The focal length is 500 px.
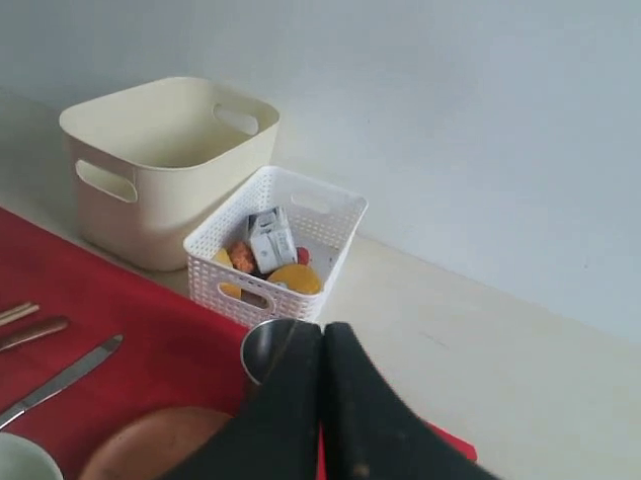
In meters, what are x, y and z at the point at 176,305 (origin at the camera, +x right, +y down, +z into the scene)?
(-0.149, 0.067, 0.522)

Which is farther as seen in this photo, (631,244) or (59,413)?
(631,244)

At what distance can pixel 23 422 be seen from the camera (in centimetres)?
41.1

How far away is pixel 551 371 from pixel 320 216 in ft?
1.07

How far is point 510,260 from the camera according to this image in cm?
64.3

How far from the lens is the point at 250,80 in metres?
0.68

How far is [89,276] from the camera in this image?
21.16 inches

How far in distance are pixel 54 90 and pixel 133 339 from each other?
0.58m

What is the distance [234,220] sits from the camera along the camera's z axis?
1.965ft

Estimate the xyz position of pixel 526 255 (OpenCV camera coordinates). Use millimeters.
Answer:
(257, 19, 631)

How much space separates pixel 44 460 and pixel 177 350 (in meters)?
0.16

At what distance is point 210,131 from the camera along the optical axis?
0.73 meters

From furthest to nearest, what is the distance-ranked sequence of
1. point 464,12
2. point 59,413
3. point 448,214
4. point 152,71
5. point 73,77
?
point 73,77 → point 152,71 → point 448,214 → point 464,12 → point 59,413

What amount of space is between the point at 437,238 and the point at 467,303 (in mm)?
92

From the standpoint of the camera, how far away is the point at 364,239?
2.358ft

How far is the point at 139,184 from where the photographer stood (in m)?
0.50

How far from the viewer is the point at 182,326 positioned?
1.665 feet

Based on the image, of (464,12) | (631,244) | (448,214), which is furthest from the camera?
(448,214)

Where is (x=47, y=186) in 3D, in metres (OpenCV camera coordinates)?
(-0.368, -0.072, 0.676)

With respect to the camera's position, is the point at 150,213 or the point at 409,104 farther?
the point at 409,104

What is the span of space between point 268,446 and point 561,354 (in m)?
0.62

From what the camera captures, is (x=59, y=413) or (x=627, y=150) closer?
(x=59, y=413)

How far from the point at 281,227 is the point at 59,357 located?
246 mm
